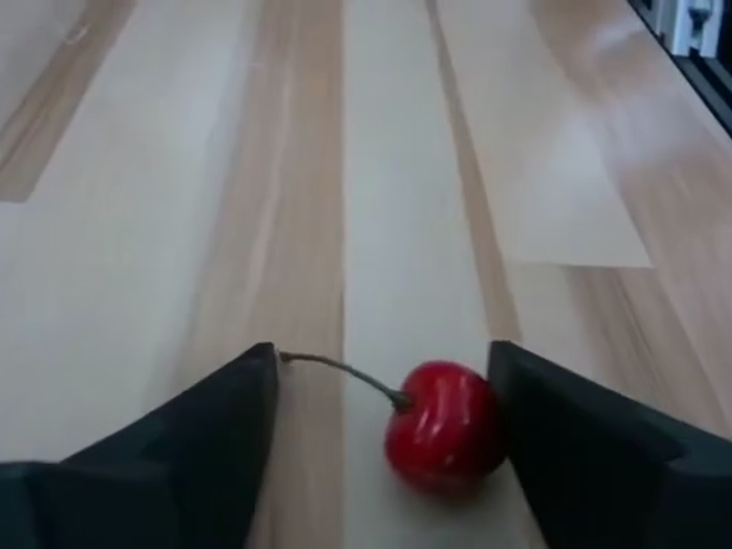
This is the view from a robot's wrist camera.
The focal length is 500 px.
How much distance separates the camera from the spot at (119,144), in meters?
Around 0.149 meters.
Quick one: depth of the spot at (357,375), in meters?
0.110 meters or so.
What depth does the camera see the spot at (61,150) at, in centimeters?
Roughly 14.5 centimeters.
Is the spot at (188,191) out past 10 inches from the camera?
nope
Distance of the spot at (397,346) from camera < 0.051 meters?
nope
